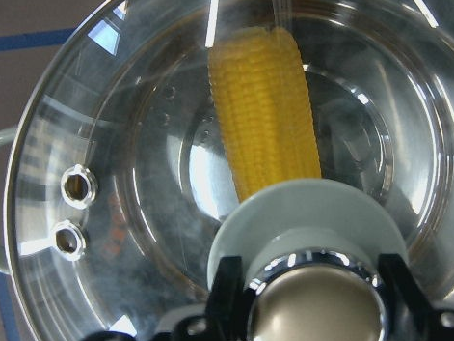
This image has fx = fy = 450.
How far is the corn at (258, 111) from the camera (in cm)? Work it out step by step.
Physical size ≈ 4.8 cm
Opposite edges: (219, 120), (309, 100)
Size in the image = √((309 - 219)² + (120 - 100)²) = 92 px
Distance from the camera = focal length × physical size / size in the image = 450 × 4.8 / 92 = 23.5 cm
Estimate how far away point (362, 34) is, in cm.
24.3
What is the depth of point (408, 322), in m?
0.122
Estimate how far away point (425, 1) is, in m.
0.185
